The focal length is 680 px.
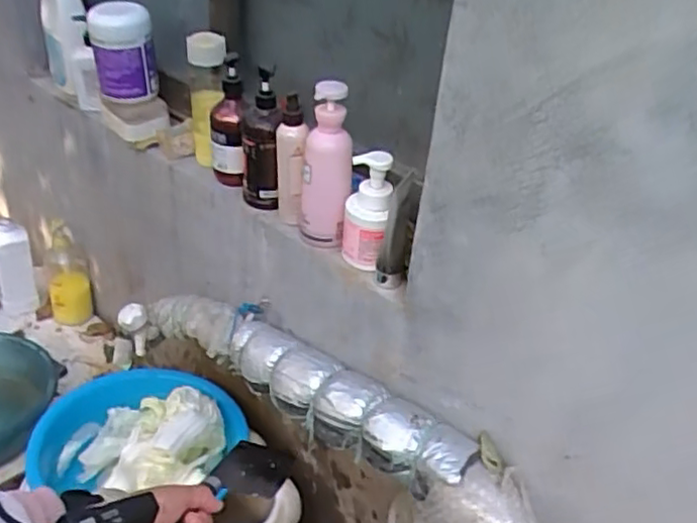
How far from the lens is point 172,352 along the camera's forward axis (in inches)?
55.81

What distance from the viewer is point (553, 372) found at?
73.4 cm

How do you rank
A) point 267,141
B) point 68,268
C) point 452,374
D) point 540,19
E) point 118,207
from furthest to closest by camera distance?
point 68,268, point 118,207, point 267,141, point 452,374, point 540,19

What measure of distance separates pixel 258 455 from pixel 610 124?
0.565 meters

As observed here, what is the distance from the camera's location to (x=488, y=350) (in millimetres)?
783

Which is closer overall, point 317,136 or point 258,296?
point 317,136

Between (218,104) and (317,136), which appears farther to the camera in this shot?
(218,104)

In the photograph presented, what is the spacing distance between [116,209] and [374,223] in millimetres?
604

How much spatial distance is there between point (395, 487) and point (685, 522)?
43.9 cm

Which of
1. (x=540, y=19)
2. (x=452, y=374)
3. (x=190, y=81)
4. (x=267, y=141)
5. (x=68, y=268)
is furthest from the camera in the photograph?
(x=68, y=268)

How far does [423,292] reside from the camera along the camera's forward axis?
32.01 inches

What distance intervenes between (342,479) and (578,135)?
0.734 meters

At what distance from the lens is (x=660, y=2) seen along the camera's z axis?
511 mm

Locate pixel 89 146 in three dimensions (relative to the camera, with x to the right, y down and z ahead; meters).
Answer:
(-0.481, -0.213, 1.254)

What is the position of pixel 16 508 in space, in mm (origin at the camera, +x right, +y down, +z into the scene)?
(-238, 177, 484)

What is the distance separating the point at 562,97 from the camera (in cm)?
59.2

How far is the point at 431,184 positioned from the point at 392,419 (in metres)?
0.314

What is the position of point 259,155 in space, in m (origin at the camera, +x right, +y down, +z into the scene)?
(-0.127, -0.149, 0.957)

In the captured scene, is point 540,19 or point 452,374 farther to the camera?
point 452,374

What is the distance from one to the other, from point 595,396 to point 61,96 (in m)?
1.083

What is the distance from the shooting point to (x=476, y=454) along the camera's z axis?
805mm

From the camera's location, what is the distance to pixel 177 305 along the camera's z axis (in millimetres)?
1084

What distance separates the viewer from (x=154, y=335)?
1096mm
